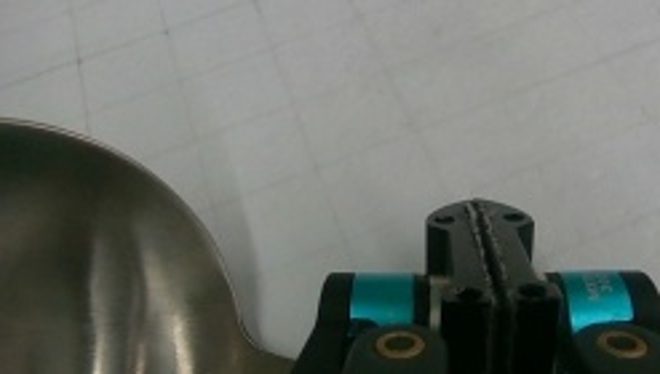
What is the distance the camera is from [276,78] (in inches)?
5.79

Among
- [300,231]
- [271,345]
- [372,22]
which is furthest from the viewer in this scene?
[372,22]

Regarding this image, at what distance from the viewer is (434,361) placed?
62 millimetres

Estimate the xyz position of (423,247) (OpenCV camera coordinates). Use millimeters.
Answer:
(19, 12, 115)

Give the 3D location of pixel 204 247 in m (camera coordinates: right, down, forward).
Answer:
(-0.021, 0.010, 0.102)

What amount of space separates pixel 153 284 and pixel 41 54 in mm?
96

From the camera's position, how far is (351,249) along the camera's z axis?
0.118 metres

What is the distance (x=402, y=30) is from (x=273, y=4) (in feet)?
0.121

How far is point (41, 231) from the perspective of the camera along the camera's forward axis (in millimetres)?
103

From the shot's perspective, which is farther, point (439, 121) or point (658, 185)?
point (439, 121)

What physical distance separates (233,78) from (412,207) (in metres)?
0.059

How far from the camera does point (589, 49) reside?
130 mm

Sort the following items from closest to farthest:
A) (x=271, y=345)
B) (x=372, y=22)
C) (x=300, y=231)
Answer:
(x=271, y=345) < (x=300, y=231) < (x=372, y=22)

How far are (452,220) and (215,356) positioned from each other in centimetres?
4.4

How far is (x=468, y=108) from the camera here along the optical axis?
5.10 inches

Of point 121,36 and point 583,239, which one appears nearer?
point 583,239

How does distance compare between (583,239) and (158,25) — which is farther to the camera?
(158,25)

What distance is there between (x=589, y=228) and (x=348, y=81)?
66mm

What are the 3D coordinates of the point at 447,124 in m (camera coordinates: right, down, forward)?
(0.027, -0.014, 0.129)

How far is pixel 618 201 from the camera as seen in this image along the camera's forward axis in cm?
11.0

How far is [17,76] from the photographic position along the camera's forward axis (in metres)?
0.166

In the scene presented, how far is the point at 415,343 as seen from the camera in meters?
0.066
